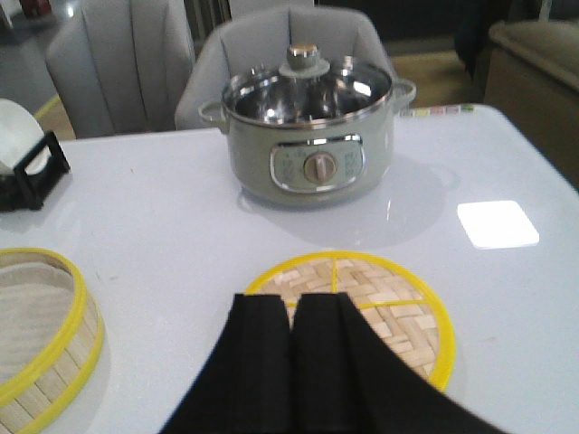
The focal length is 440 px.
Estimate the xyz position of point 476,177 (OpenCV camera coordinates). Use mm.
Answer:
(277, -42, 654)

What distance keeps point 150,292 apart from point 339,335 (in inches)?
18.41

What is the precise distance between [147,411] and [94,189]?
0.418 m

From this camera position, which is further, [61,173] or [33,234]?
[61,173]

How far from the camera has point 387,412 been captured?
0.070m

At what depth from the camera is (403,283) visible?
47.3cm

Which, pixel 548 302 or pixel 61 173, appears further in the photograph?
pixel 61 173

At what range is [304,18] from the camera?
0.943 m

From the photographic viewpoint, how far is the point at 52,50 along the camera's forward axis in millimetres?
1361

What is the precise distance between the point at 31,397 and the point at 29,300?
13.5cm

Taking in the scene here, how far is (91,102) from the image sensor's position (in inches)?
57.96

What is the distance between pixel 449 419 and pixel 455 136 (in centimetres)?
75.1

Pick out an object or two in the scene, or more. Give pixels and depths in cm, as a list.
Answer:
- flat woven lid (399, 311): 43.5 cm

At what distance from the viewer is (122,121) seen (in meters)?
1.544

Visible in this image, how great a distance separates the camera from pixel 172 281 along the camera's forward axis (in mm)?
538

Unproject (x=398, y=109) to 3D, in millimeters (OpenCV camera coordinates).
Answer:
(155, -134, 620)

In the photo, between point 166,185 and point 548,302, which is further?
point 166,185

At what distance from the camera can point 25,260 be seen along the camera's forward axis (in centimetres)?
51.1
